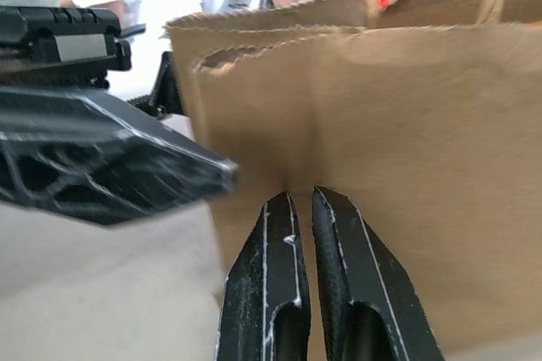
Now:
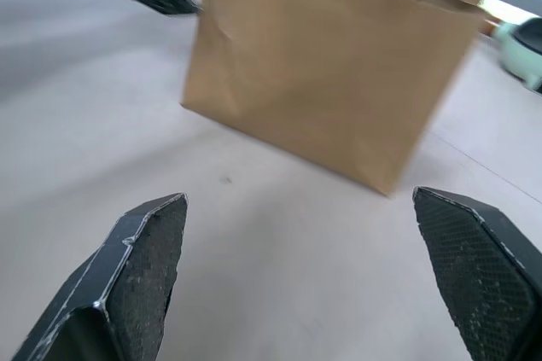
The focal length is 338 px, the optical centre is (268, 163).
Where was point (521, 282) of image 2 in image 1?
on the gripper
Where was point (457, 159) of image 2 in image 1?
out of view
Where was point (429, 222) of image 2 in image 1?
on the gripper
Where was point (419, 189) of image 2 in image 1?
on the gripper
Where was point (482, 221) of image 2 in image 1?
on the gripper
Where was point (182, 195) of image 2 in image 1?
on the gripper
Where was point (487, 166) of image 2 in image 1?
out of view
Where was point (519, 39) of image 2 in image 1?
out of view
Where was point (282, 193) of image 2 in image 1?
out of view
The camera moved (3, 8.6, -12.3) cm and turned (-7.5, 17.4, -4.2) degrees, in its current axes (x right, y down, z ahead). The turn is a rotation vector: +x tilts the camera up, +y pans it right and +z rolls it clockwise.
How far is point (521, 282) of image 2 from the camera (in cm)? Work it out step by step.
Same point in image 1: it moves with the camera, so can't triangulate
Estimated depth ≈ 5.9 cm
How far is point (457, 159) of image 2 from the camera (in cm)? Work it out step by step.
Same point in image 1: out of view, so can't triangulate
Estimated depth ≈ 29.6 cm
